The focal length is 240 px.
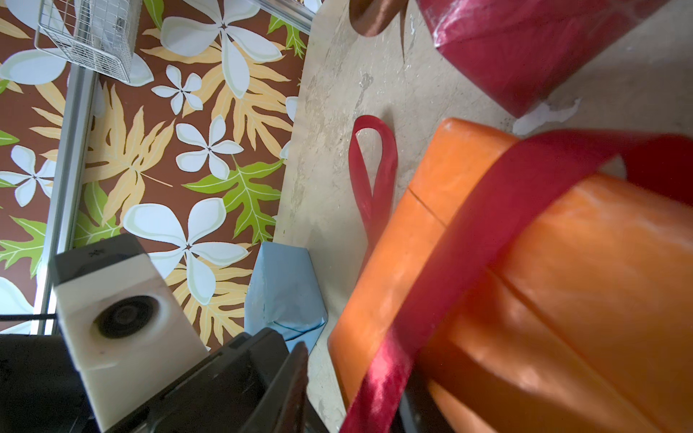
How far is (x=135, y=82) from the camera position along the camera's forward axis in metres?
0.518

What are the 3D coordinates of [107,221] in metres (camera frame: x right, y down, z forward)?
(-0.513, 0.010, 0.523)

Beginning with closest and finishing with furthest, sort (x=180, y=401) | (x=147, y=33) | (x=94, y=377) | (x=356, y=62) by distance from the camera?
1. (x=94, y=377)
2. (x=180, y=401)
3. (x=356, y=62)
4. (x=147, y=33)

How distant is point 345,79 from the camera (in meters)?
0.375

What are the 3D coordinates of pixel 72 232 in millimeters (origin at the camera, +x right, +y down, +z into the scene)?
(-550, 32, 489)

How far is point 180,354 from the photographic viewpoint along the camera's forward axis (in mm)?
127

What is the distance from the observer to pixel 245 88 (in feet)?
2.031

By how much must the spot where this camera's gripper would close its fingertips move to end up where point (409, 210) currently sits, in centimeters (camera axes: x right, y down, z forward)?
(2.5, -5.3, 0.2)

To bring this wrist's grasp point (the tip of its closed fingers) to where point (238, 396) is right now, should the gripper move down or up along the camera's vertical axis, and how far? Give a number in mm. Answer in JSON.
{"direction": "down", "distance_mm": 45}

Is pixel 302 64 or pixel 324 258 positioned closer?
pixel 324 258

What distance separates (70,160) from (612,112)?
74.2 centimetres

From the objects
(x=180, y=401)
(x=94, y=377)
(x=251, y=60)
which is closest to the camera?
(x=94, y=377)

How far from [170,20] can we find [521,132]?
716 mm

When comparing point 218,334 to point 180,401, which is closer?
point 180,401

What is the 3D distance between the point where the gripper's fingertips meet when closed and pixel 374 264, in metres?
0.036

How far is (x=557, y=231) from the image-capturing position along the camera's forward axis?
0.058m

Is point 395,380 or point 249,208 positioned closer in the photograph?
point 395,380

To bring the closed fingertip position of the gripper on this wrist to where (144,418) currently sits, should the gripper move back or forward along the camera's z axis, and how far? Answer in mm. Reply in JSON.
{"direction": "forward", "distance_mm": 25}

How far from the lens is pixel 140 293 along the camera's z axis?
10.1 centimetres

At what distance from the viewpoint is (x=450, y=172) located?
82 millimetres

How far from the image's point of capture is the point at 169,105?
0.550 metres

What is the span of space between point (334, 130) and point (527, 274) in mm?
360

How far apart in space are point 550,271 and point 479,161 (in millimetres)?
34

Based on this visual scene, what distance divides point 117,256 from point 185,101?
0.596m

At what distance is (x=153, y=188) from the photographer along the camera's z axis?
555 millimetres

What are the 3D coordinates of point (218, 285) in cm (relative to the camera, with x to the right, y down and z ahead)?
(-33.9, 17.4, 64.9)

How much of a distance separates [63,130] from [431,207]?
68.3 centimetres
